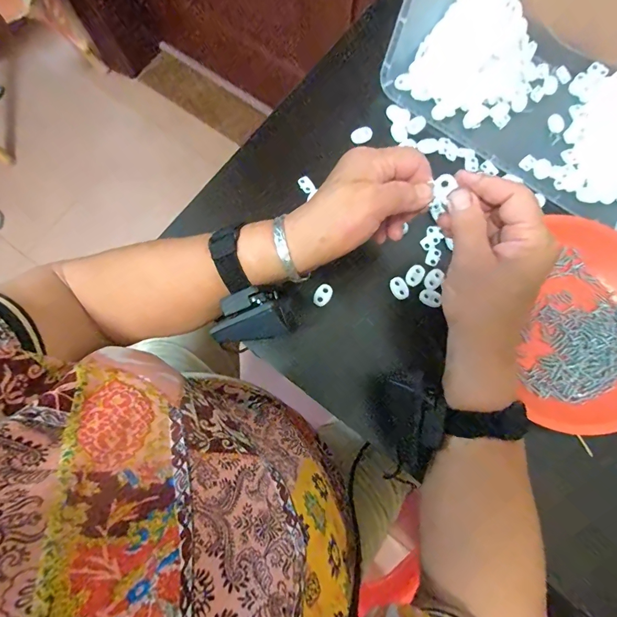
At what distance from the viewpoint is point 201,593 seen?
0.604ft

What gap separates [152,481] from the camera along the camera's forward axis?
216 millimetres

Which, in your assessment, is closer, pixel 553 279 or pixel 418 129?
pixel 553 279

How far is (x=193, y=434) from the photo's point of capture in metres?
0.254

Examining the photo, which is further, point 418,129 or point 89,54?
point 89,54

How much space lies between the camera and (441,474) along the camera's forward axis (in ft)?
1.021

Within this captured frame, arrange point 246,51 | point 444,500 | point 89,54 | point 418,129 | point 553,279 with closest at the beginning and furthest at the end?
point 444,500 < point 553,279 < point 418,129 < point 89,54 < point 246,51

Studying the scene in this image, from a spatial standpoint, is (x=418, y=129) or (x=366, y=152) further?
(x=418, y=129)

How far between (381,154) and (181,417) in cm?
23.5

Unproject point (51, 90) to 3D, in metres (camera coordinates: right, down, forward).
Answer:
(-0.889, -0.751, 1.258)

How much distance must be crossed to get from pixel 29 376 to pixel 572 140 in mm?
533

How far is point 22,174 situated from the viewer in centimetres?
126.4

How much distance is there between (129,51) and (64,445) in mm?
1496

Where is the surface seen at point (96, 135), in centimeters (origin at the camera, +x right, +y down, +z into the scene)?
(-74.0, -60.1, 127.0)

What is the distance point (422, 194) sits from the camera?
10.43 inches

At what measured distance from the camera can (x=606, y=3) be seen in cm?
47.1

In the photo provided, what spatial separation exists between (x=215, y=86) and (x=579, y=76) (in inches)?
51.60

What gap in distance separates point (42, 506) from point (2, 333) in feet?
0.388

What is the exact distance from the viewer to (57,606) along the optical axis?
152 mm

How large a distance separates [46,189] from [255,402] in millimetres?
1339

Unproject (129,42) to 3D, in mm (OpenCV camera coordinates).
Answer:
(-603, -896, 1229)

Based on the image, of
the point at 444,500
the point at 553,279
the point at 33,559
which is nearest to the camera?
the point at 33,559

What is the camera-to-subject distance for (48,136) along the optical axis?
1.253 meters
